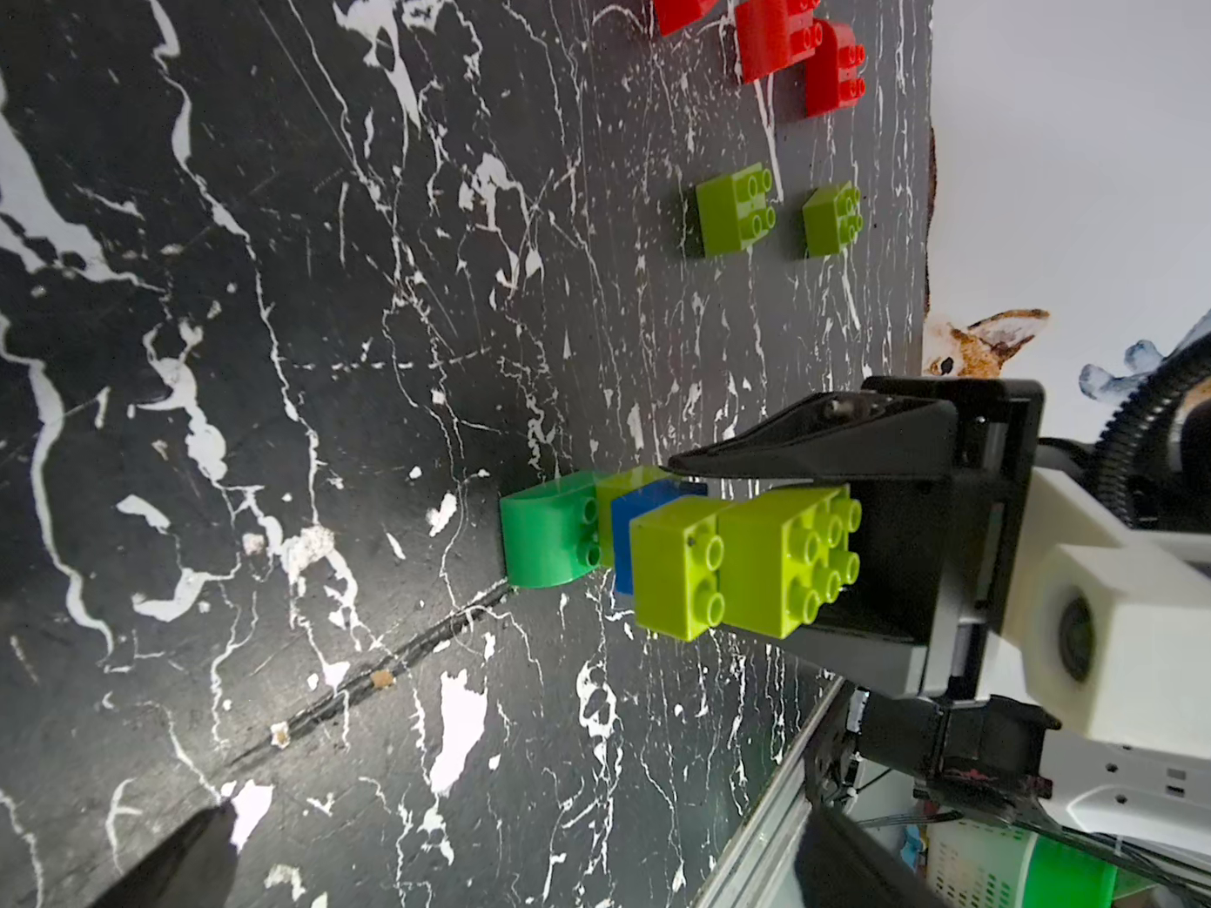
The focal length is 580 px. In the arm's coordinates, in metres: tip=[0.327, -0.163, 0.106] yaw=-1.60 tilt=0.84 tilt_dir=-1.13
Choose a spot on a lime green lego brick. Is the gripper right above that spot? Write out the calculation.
Lime green lego brick: pixel (677, 549)
Spot straight below the gripper: (283, 676)
Gap right in the image ≈ 0.078 m
Gap up in the image ≈ 0.033 m
Image right, in the arm's axes = (cos(yaw), sin(yaw)) = (cos(-1.60), sin(-1.60)) = (-0.029, -1.000)
Image up, in the arm's axes = (-sin(yaw), cos(yaw)) = (1.000, -0.029)
Move = gap right × image right + gap up × image up = 0.078 × (-0.029, -1.000) + 0.033 × (1.000, -0.029) = (0.031, -0.079) m
Goal = tip + move = (0.327, -0.163) + (0.031, -0.079) = (0.358, -0.242) m
Length of the move = √(0.031² + (-0.079)²) = 0.085 m
Lined up (within 0.02 m)? 0.085 ≥ 0.02, so no
